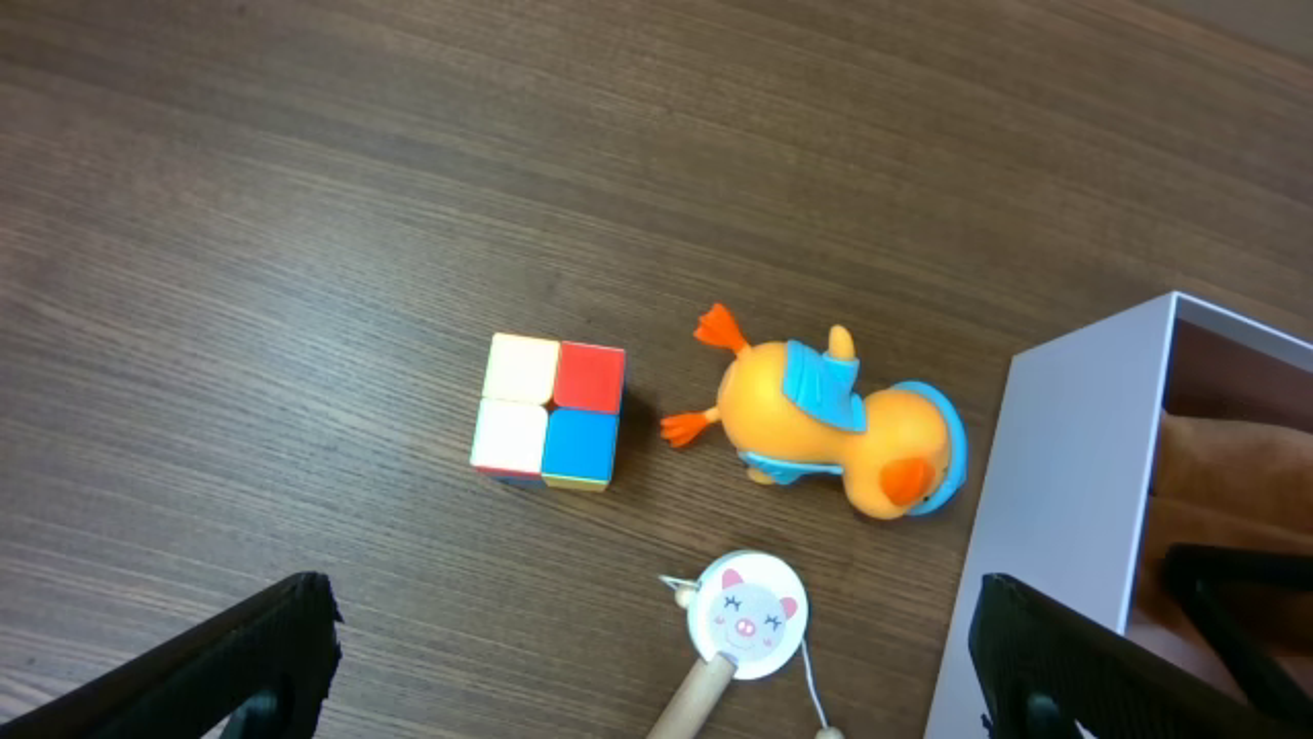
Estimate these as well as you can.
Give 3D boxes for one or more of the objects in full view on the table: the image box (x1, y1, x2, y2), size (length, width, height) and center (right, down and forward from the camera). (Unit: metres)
- orange duck toy: [663, 304, 966, 519]; [0.113, 0.058, 0.052]; [0.064, 0.022, 0.274] m

